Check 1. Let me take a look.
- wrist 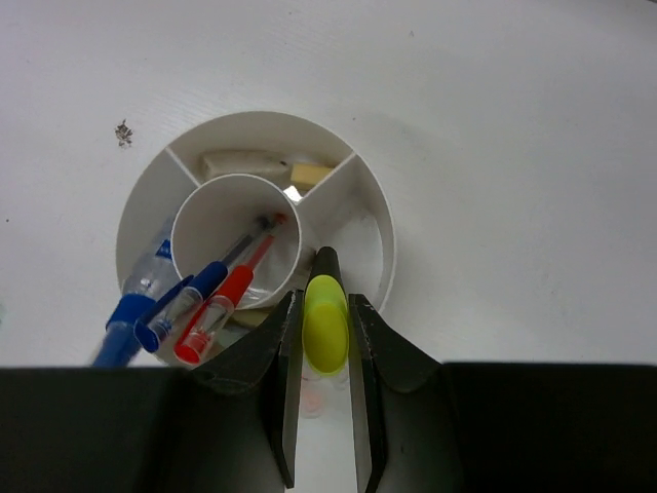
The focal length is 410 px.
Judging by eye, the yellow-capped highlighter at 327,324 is 13 centimetres from the camera.
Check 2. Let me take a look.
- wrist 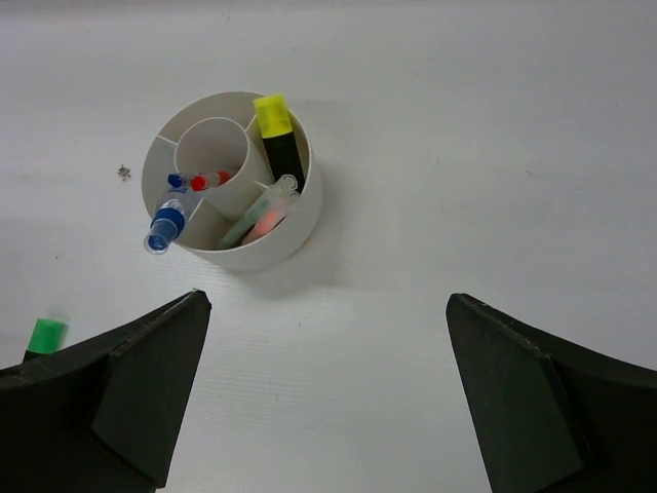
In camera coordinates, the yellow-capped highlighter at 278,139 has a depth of 34 centimetres.
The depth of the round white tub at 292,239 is 35 centimetres.
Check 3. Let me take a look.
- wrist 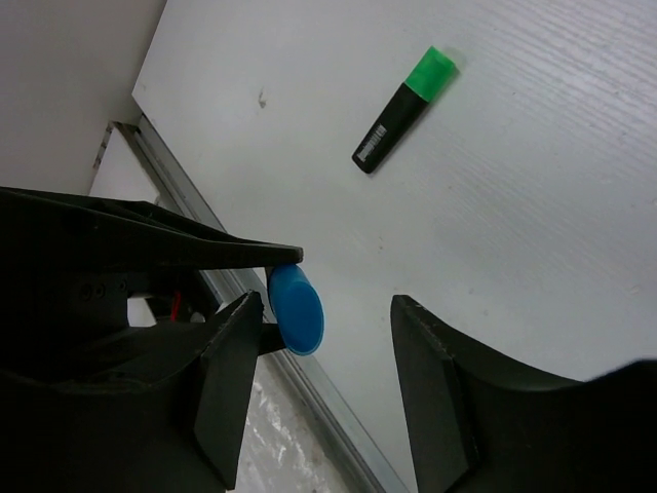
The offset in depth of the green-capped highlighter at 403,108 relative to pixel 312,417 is -6 centimetres.
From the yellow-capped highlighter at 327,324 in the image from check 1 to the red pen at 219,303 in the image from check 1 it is 6 centimetres.
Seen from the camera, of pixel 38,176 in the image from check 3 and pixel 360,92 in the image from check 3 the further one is pixel 38,176 in the image from check 3.
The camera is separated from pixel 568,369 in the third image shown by 24 centimetres.
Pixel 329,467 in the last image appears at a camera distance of 36 centimetres.
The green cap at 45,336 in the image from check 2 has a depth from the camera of 40 centimetres.
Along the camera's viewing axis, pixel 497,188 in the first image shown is 29 centimetres out.
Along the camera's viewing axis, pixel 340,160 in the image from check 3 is 36 centimetres out.
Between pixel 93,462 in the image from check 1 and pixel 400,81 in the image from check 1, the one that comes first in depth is pixel 93,462 in the image from check 1.
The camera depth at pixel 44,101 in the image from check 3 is 58 centimetres.
